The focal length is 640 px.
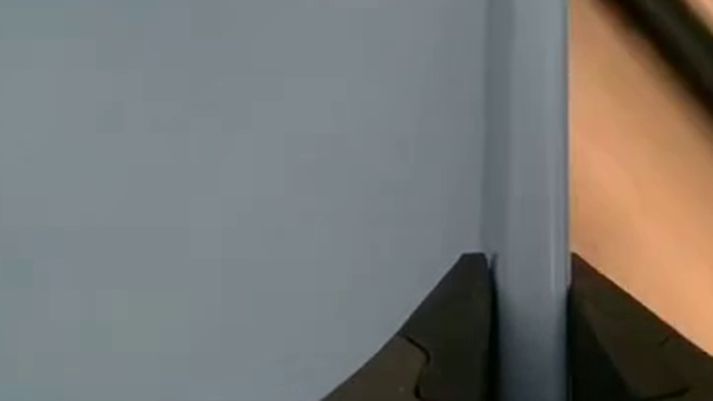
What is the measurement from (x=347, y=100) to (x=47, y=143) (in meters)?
0.082

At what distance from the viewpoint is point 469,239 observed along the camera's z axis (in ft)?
0.455

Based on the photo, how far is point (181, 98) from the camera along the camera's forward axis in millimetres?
179

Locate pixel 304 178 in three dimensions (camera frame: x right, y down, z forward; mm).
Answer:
(-13, -6, 168)

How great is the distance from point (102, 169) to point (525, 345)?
5.22 inches

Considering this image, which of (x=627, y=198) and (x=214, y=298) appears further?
(x=627, y=198)

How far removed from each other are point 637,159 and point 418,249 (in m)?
0.214

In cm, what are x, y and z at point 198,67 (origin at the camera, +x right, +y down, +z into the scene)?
(-4.2, -3.6, 18.0)

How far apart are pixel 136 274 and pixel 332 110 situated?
0.214ft

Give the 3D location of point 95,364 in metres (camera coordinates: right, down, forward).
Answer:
(-0.063, 0.040, 0.168)

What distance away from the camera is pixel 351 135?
0.166 metres

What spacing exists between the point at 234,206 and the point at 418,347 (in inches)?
4.24

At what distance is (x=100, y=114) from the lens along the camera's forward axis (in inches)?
7.18

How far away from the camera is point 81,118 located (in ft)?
0.601

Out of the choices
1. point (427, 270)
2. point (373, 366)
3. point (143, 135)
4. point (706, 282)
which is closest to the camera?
point (373, 366)

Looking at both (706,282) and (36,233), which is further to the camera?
(706,282)

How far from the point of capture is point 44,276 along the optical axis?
17.6 cm

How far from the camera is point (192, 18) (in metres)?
0.182

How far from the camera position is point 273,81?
0.175 meters

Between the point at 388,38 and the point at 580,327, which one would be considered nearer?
the point at 580,327

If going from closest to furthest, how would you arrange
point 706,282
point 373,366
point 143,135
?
point 373,366 → point 143,135 → point 706,282

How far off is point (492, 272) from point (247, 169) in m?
0.092

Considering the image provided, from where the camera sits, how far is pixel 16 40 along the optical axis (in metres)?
0.192
